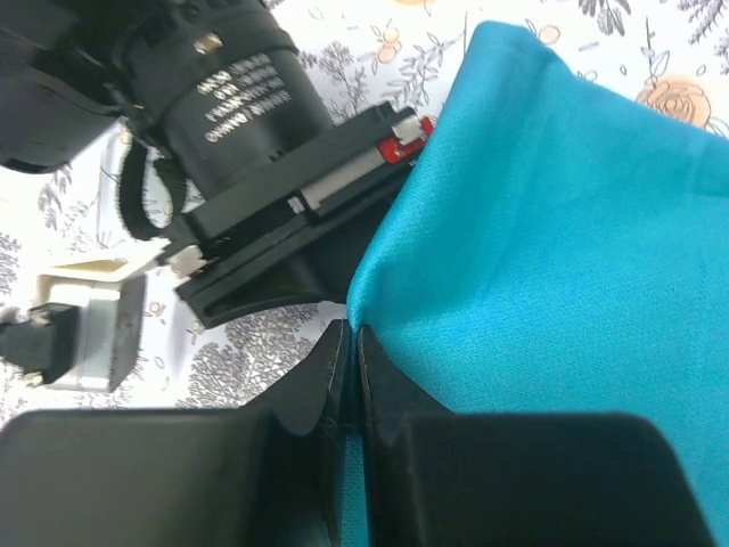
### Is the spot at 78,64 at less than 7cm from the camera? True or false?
false

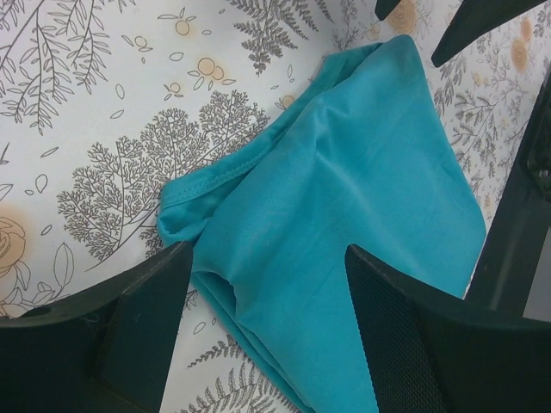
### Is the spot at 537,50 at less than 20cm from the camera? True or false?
false

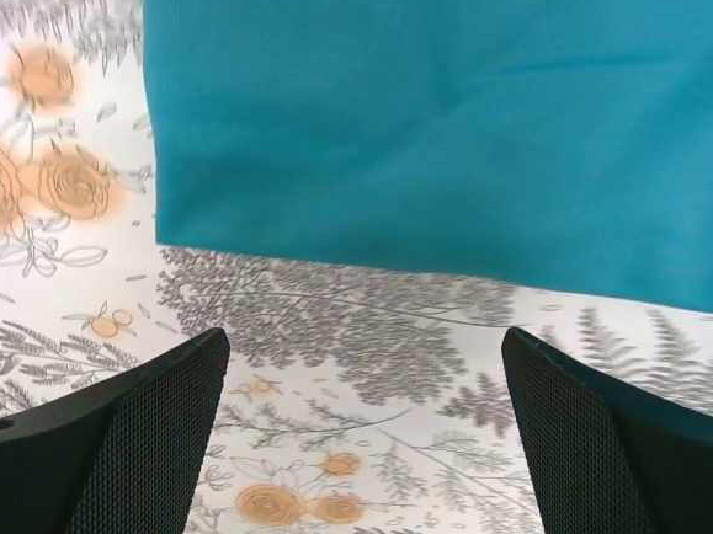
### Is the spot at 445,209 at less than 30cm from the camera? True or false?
true

